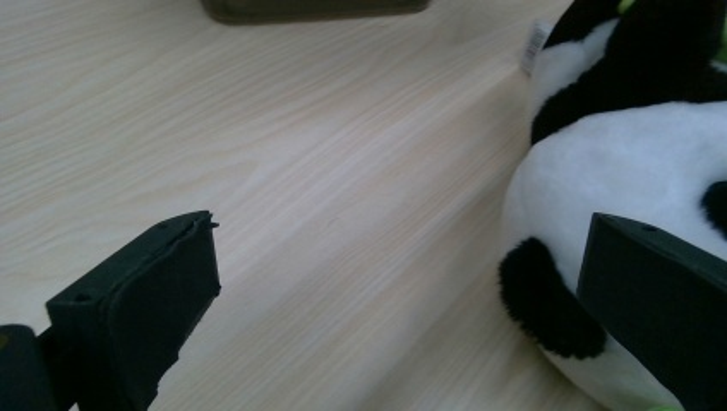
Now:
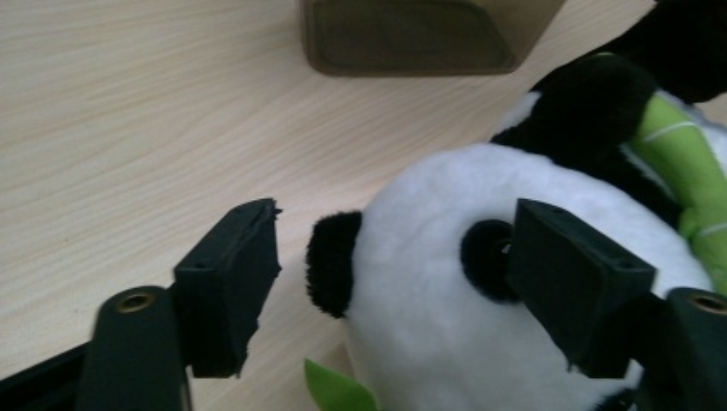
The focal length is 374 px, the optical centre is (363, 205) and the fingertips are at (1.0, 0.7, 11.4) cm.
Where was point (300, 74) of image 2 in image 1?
[198, 25]
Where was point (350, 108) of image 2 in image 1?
[252, 54]
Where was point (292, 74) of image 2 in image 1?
[188, 26]
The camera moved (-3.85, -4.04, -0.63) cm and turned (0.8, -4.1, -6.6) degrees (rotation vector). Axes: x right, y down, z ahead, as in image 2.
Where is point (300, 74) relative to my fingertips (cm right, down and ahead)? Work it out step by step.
Match in image 1: (198, 25)
Lens distortion: small
Corrected for the turn = (198, 25) rotated by (-0.8, 4.1, 6.6) degrees = (250, 20)
Parallax in y = 20 - 74 = -54 px
Pixels from centre = 20 - 205 = -185 px
Depth = (focal length · move down - pixels from centre · move ahead) / parallax = (374 · (-4.04) - (-185) · (-0.63)) / (-54) = (-1510.96 - 116.55) / (-54) = -1627.51 / (-54) = 30.1 cm
Right of the camera = (x - centre x) · depth / focal length = (300 - 363) · 30.1 / 374 = -5.1 cm
Down from the camera = (y - centre y) · depth / focal length = (74 - 205) · 30.1 / 374 = -10.5 cm
From the fingertips = (right, down, depth) - fingertips = (-5.1, -10.5, 30.1) - (1.0, 0.7, 11.4) = (-6.1, -11.2, 18.7) cm
Would closing now pinch that exact spot? no
